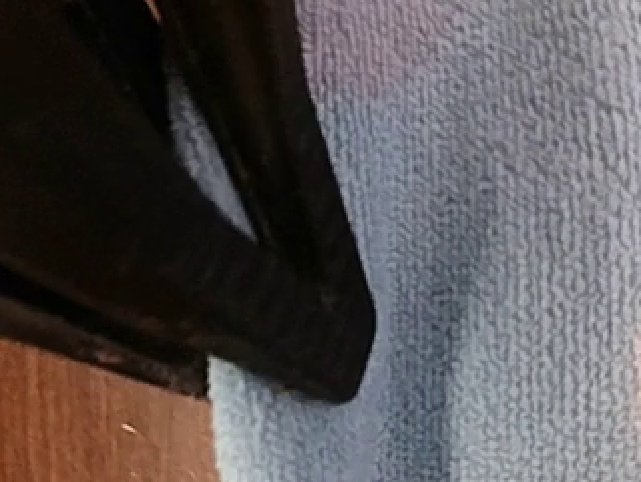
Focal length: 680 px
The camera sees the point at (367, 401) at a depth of 8.4 cm.
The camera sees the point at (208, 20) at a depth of 7.2 cm.
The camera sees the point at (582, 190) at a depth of 8.1 cm.
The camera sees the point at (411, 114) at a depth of 9.2 cm.
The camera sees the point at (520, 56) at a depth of 8.7 cm.
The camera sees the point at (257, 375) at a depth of 6.9 cm.
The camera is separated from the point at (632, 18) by 7.9 cm.
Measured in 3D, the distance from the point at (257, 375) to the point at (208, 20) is 3.9 cm.
